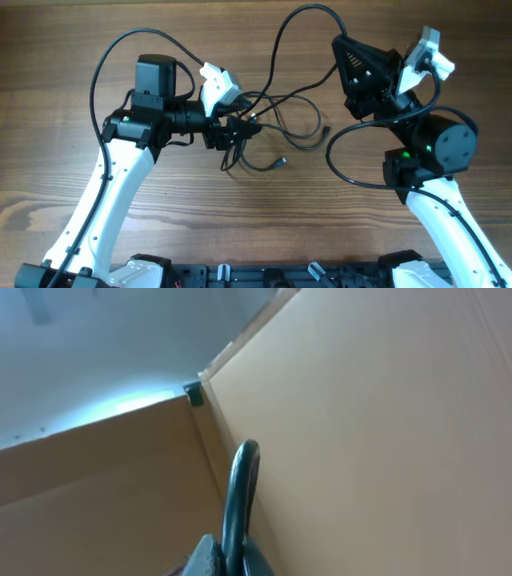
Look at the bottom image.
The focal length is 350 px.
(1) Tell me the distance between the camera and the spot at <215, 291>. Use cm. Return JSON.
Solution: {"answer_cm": 286.5}
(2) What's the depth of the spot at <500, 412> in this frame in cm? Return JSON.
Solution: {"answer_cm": 46.8}
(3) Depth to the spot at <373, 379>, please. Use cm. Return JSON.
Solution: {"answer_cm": 61.2}
